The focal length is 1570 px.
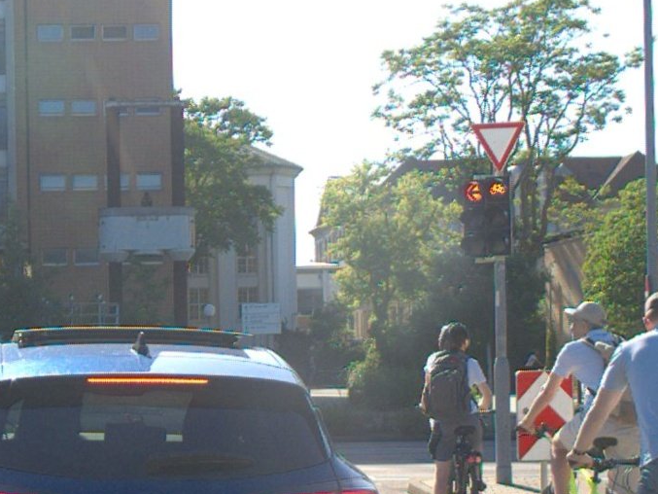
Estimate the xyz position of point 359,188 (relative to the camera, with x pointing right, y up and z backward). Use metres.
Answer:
(1.44, 2.79, -79.61)

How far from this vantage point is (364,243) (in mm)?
77337

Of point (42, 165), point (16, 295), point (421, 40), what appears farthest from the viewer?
point (42, 165)

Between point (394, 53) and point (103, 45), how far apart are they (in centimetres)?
1740

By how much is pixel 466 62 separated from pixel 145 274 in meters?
18.3

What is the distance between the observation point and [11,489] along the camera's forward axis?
4.82m

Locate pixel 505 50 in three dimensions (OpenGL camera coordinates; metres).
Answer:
(7.31, 7.81, -67.84)

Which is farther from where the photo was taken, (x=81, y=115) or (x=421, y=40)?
(x=81, y=115)

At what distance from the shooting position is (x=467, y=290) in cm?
4005

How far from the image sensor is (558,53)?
73.6m

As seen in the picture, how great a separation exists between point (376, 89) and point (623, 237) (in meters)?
25.0

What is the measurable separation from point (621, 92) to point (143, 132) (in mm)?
23339

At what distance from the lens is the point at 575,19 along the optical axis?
70.8 meters

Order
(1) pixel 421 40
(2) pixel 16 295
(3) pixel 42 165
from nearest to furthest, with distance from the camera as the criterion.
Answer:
(2) pixel 16 295 → (1) pixel 421 40 → (3) pixel 42 165

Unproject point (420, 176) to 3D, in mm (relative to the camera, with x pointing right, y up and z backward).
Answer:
(4222, 3138, -75147)

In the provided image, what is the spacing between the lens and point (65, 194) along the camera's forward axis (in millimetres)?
78830

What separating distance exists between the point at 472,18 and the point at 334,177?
13.4m

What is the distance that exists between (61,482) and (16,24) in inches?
3016

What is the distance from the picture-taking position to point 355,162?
3193 inches

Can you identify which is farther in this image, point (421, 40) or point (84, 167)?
point (84, 167)

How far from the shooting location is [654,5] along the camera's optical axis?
2681 centimetres

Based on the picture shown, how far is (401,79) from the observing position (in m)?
74.1
